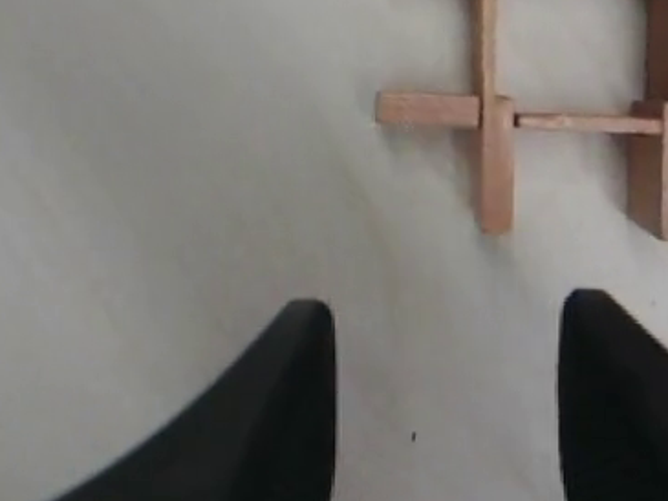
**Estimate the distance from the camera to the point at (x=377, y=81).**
17.8 cm

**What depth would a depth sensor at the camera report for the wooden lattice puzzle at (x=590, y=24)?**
17.5 cm

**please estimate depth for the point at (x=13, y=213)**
18.6 cm

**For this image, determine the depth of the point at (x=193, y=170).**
18.3 cm

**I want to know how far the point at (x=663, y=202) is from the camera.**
16.5 cm

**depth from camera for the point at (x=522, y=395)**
18.9 cm

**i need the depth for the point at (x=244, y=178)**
18.3 cm

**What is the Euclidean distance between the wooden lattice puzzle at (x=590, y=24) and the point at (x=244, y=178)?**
7.6 cm

